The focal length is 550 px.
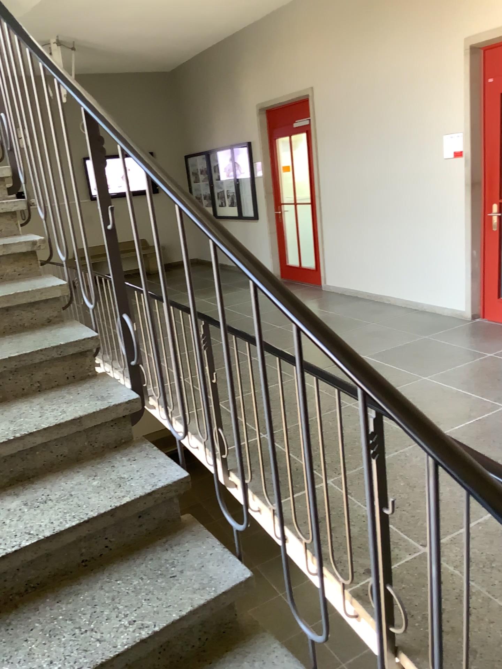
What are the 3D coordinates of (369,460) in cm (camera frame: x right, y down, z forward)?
(25, 28, 116)

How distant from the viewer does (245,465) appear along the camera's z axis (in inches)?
109

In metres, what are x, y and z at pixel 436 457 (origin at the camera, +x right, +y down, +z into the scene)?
(0.29, 0.20, 0.86)

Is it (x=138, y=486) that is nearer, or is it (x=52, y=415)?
(x=138, y=486)

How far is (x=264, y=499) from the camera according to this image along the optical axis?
273cm

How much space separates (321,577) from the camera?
2199 mm

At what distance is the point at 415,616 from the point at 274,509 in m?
0.96

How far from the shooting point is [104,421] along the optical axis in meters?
1.79

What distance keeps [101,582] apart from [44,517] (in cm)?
23

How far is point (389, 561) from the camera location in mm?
1801

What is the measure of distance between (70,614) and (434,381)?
3.18m

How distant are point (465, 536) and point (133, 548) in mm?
907

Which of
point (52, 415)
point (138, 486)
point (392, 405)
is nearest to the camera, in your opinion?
point (392, 405)

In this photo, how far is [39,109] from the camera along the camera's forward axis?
207cm

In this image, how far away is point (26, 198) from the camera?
2.64m

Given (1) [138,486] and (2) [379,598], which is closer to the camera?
(1) [138,486]

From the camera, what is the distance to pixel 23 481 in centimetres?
167

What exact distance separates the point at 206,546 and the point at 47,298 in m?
1.19

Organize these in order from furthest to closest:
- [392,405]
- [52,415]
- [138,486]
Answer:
[52,415] → [138,486] → [392,405]

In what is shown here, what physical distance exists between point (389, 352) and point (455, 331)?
731 millimetres

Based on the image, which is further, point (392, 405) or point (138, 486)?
point (138, 486)

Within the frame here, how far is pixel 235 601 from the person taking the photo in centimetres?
147

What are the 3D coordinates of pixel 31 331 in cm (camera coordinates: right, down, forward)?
(-84, 2, 212)
